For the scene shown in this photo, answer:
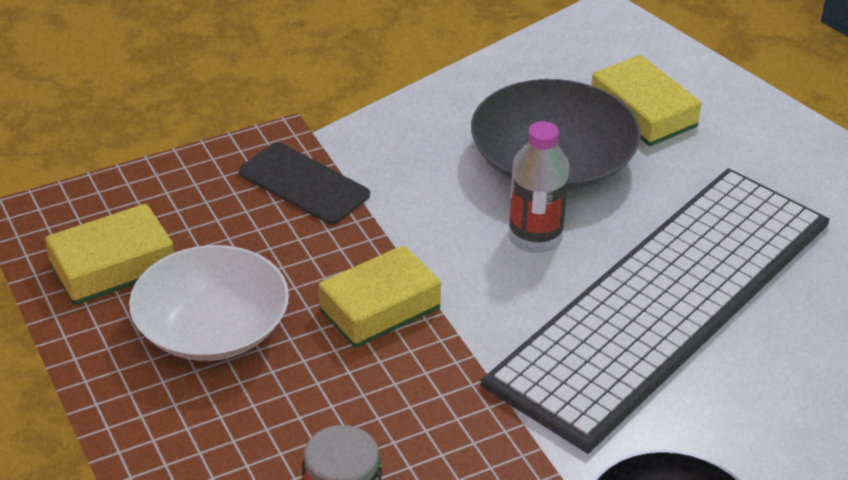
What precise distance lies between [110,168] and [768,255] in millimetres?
727

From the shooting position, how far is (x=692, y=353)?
5.282ft

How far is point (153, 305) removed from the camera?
1629mm

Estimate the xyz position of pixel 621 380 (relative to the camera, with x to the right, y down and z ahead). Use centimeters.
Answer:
(19.0, 13.5, 156.5)

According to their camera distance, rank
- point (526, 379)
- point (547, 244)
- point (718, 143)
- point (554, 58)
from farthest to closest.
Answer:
point (554, 58)
point (718, 143)
point (547, 244)
point (526, 379)

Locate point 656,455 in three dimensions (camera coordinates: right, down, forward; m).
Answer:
(0.207, 0.192, 1.451)

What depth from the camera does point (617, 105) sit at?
1.852 meters

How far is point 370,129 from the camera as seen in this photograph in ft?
6.170

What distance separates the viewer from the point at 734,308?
164.7 centimetres

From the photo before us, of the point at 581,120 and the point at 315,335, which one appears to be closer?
the point at 315,335

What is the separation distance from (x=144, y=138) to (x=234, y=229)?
48.18 inches

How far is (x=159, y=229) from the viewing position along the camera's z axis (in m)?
1.686

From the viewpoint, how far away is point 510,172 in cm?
175.2

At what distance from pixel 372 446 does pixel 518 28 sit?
1925mm

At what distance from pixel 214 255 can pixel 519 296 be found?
1.034 ft

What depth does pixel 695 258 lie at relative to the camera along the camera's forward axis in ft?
5.564

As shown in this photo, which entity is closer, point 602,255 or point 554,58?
point 602,255
